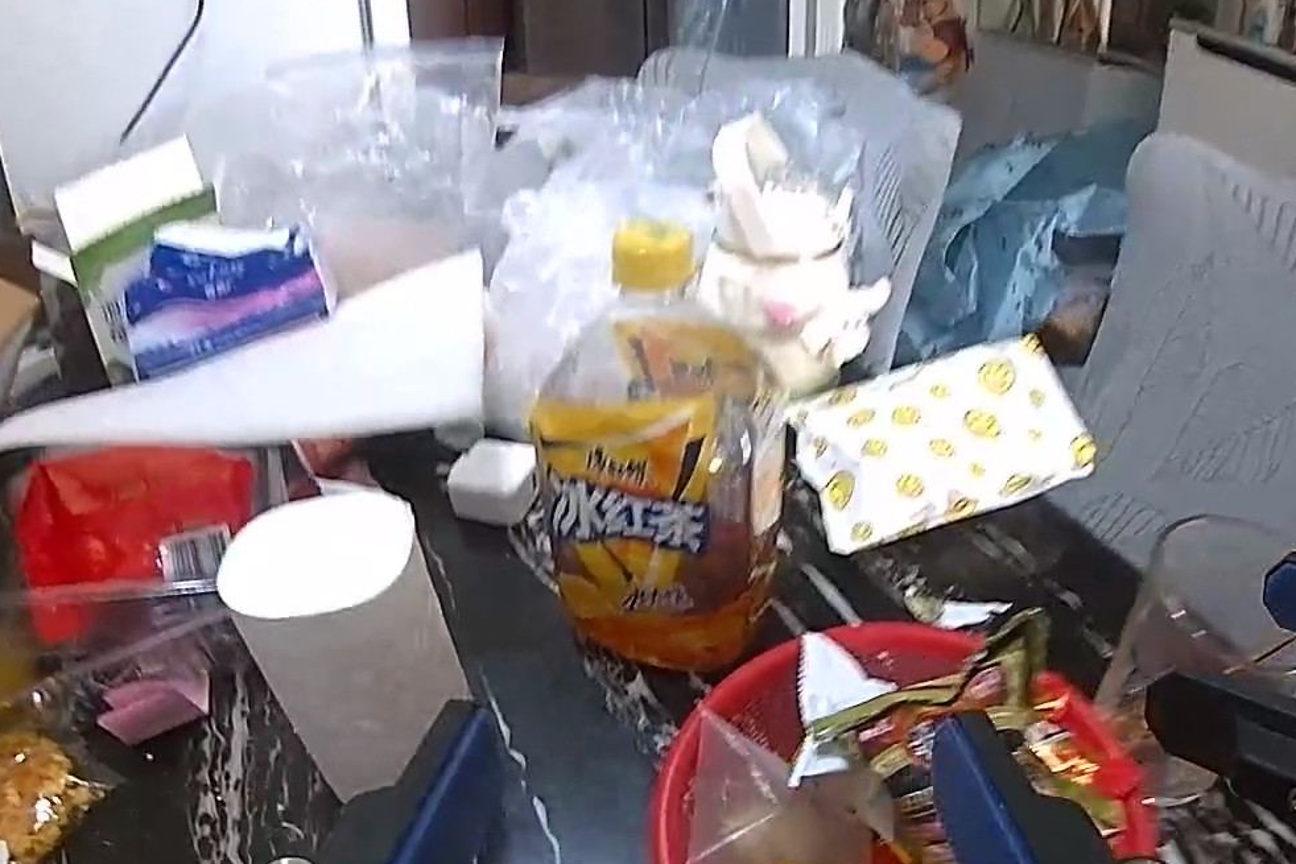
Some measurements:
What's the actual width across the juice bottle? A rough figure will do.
10 cm

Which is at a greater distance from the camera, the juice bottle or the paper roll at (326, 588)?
the juice bottle

